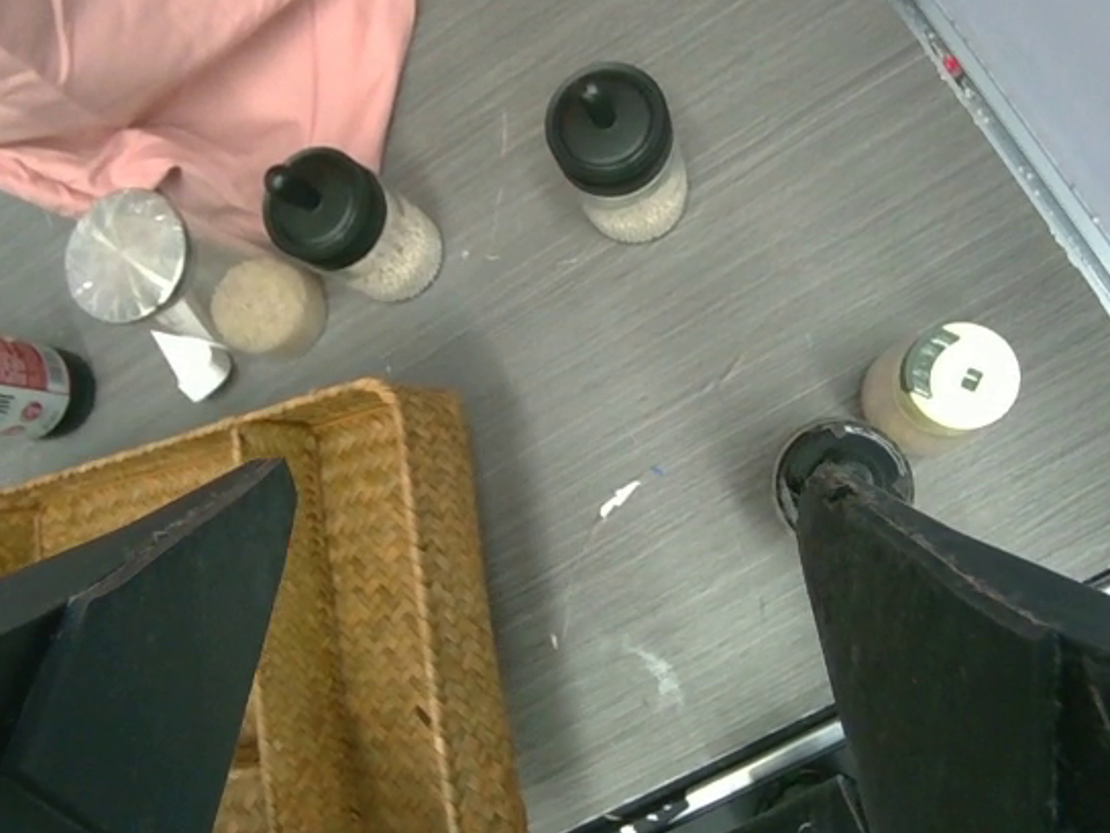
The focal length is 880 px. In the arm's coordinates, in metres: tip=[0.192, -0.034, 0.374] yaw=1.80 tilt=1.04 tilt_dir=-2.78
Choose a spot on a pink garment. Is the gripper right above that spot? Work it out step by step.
Pink garment: at (117, 33)
Where the gripper would land: (693, 499)
Offset right in the image ≈ -0.288 m
Offset up in the image ≈ 0.246 m
Image right, in the arm's axes = (cos(yaw), sin(yaw)) = (cos(1.80), sin(1.80)) = (-0.227, 0.974)
Image up, in the arm's axes = (-sin(yaw), cos(yaw)) = (-0.974, -0.227)
Move = offset right · image right + offset up · image up = -0.288 · (-0.227, 0.974) + 0.246 · (-0.974, -0.227) = (-0.174, -0.336) m
Target = tip + move = (0.192, -0.034) + (-0.174, -0.336) = (0.018, -0.370) m
Length of the move = √((-0.174)² + (-0.336)²) = 0.378 m
Lined up (within 0.02 m)? 0.378 ≥ 0.02, so no
